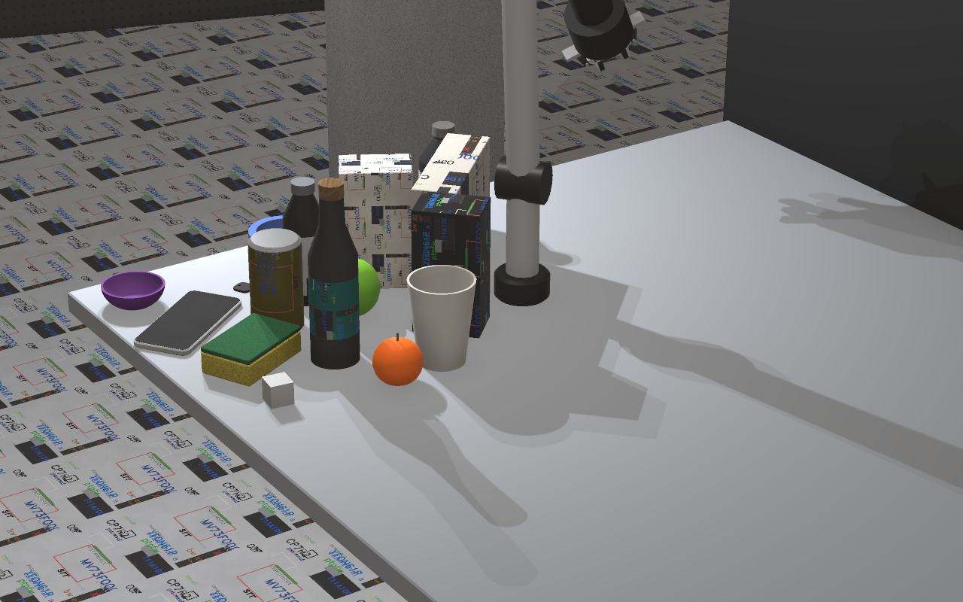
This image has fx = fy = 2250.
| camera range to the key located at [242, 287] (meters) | 2.90 |
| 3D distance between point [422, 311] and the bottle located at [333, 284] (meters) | 0.11 |
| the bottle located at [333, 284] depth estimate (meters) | 2.66 |
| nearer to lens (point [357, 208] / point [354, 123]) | point [357, 208] |
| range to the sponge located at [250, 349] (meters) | 2.68 |
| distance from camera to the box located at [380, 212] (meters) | 2.86 |
